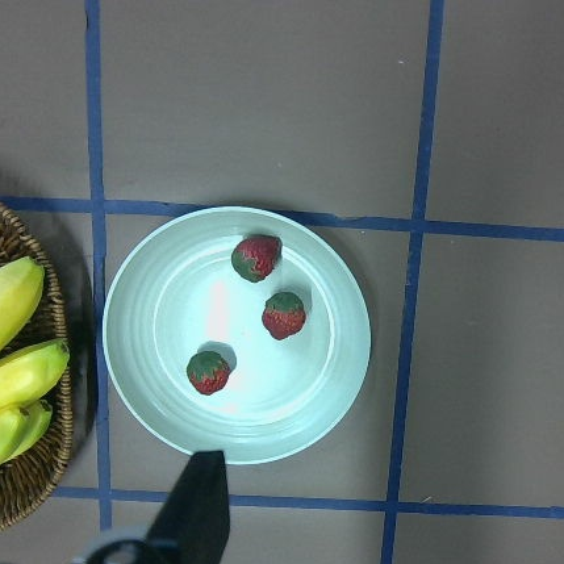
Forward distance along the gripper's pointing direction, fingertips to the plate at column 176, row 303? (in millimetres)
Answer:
307 mm
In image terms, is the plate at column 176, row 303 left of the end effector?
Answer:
Yes
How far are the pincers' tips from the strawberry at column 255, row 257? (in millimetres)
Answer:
295 mm
